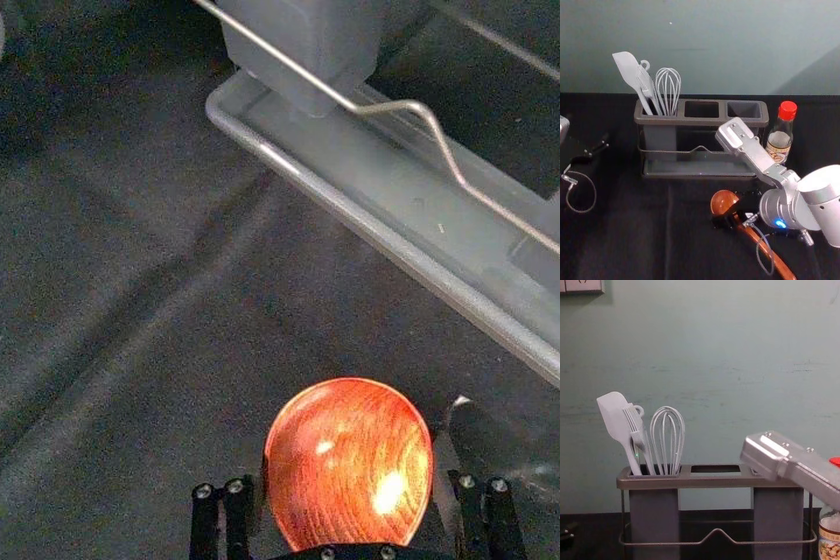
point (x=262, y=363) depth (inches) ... 8.2
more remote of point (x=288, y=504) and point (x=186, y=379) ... point (x=186, y=379)
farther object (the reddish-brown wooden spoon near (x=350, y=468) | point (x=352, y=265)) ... point (x=352, y=265)
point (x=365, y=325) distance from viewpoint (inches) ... 8.2
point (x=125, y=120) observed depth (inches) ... 10.1
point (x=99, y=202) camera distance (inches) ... 9.4
